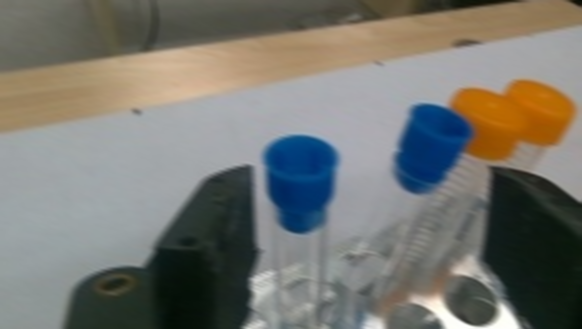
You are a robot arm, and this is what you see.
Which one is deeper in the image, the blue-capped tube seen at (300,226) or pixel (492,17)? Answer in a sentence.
In this photo, of pixel (492,17) and the blue-capped tube seen at (300,226), the more distant one is pixel (492,17).
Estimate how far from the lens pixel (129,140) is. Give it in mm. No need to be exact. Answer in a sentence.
Looking through the camera, pixel (129,140) is about 290 mm away.
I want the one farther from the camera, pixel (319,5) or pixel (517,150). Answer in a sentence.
Of pixel (319,5) and pixel (517,150), the camera is farther from pixel (319,5).
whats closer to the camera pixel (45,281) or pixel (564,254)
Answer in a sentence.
Weighing pixel (45,281) against pixel (564,254) for camera distance, the nearer is pixel (564,254).
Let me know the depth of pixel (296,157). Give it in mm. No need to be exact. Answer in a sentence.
The photo places pixel (296,157) at a depth of 88 mm.
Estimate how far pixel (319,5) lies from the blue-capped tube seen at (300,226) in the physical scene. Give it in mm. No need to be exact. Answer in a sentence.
The straight-line distance between the blue-capped tube seen at (300,226) and pixel (319,5) is 2156 mm.
